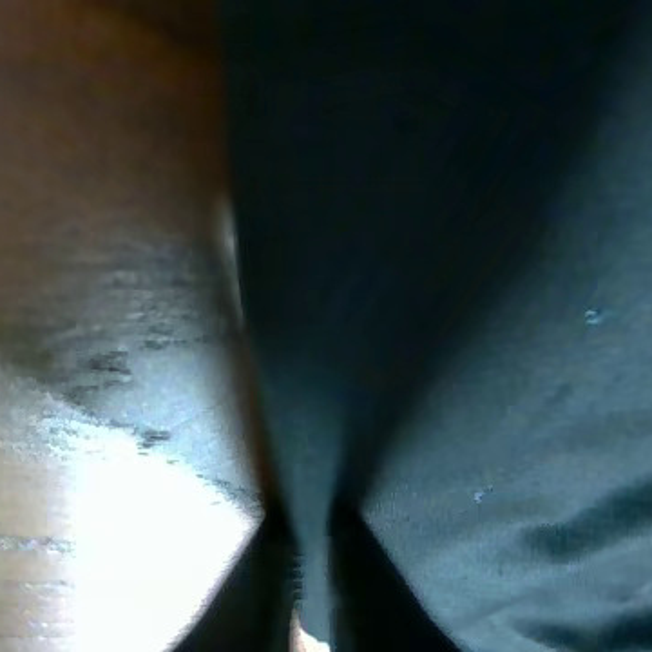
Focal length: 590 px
Which way should I jog the tool to line it up with the black cloth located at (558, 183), left or right?
[A] right [B] left
-> [A] right
